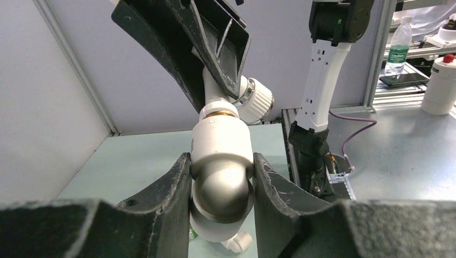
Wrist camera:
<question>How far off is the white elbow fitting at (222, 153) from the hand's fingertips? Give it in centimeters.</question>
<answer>3.1 centimeters.</answer>
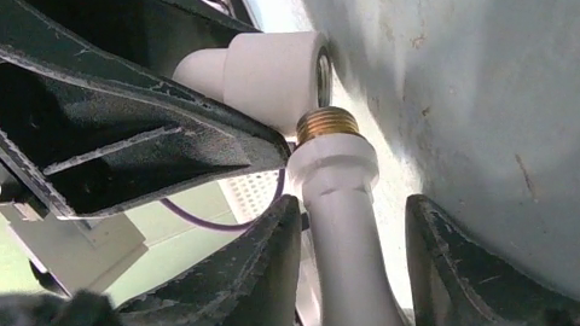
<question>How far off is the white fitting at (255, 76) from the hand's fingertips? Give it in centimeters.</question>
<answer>5.0 centimeters.</answer>
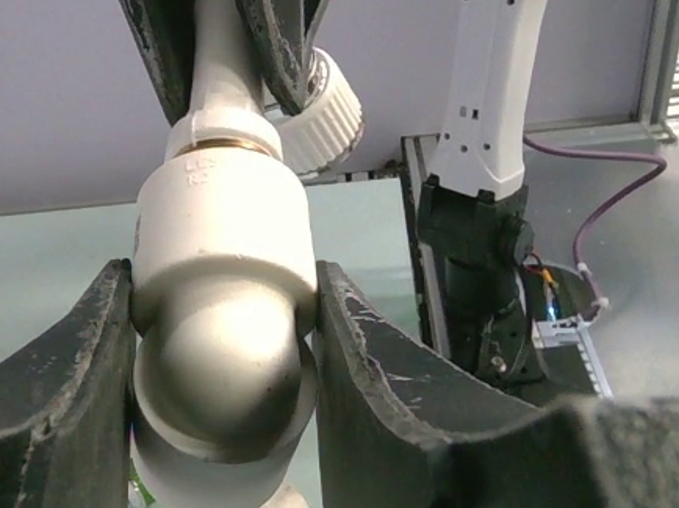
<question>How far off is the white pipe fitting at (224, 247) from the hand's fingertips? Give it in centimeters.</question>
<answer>3.1 centimeters.</answer>
